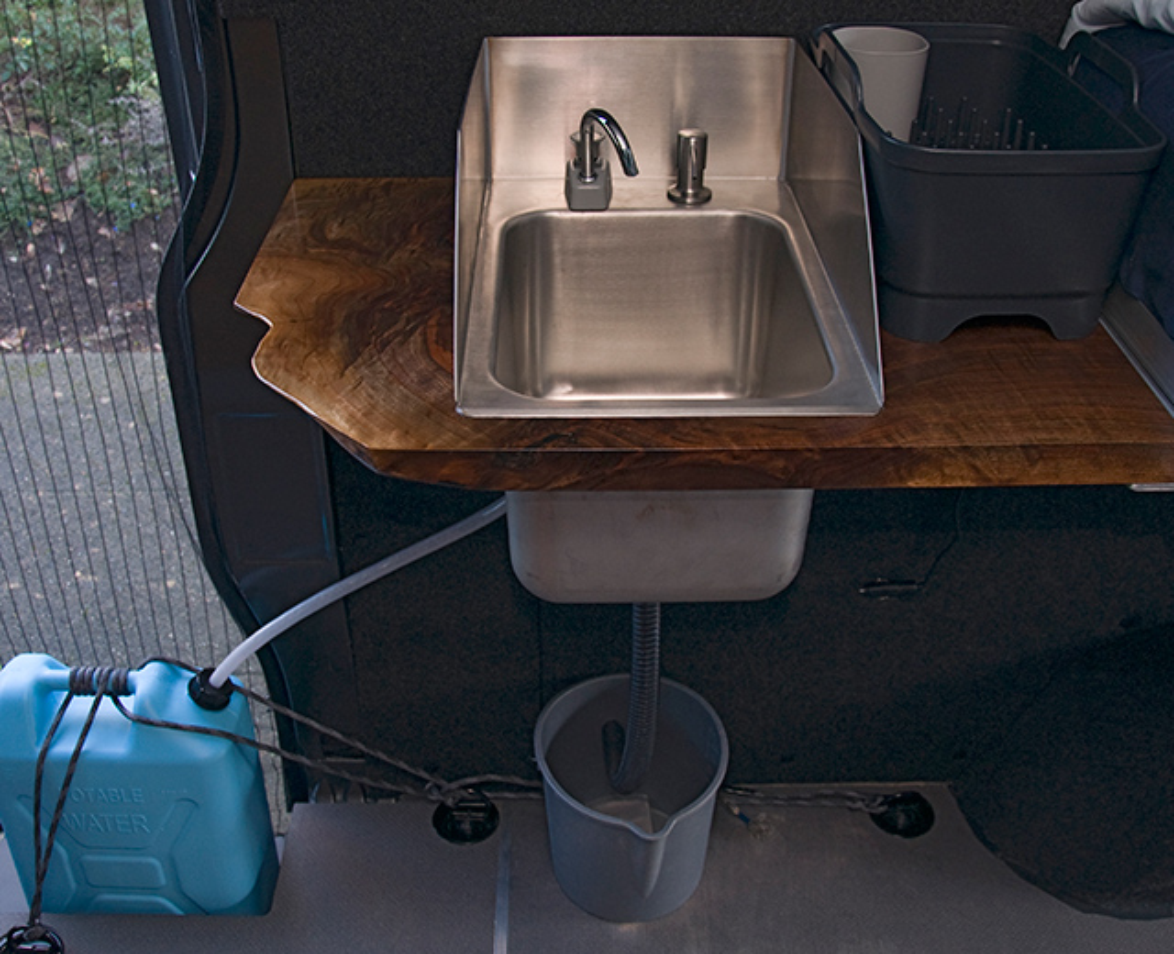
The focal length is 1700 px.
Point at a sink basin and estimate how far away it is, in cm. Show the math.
Pixel: (652, 254)
Endpoints: (457, 195), (872, 283)
Span in the image = √((872 - 457)² + (283 - 195)²) = 424 px
Real span ≈ 40.7 cm
Depth = focal length · real span / span in the image = 1700 · 40.7 / 424 = 163.2 cm
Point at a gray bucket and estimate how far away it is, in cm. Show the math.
Pixel: (635, 824)
Endpoints: (626, 676), (631, 920)
Span in the image = √((631 - 626)² + (920 - 676)²) = 244 px
Real span ≈ 27.5 cm
Depth = focal length · real span / span in the image = 1700 · 27.5 / 244 = 191.6 cm
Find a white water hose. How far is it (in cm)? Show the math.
Pixel: (353, 586)
Endpoints: (210, 677), (503, 501)
Span in the image = √((503 - 210)² + (677 - 501)²) = 342 px
Real span ≈ 35.0 cm
Depth = focal length · real span / span in the image = 1700 · 35.0 / 342 = 174.0 cm
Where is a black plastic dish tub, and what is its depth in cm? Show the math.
Pixel: (1004, 193)
Endpoints: (938, 340), (1052, 46)
Span in the image = √((1052 - 938)² + (340 - 46)²) = 315 px
Real span ≈ 26.3 cm
Depth = focal length · real span / span in the image = 1700 · 26.3 / 315 = 141.9 cm
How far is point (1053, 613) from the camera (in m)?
1.959
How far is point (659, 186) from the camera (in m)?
1.673
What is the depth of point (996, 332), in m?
1.462
